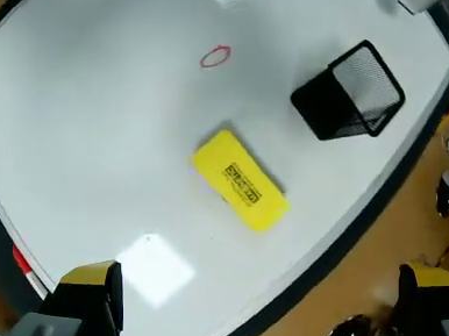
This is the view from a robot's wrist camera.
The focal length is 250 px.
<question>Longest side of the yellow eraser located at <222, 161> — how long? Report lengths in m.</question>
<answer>Approx. 0.108 metres.</answer>
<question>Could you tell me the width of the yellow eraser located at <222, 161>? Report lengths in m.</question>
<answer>Approx. 0.047 metres.</answer>
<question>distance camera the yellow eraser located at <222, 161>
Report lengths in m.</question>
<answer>Approx. 0.242 metres.</answer>
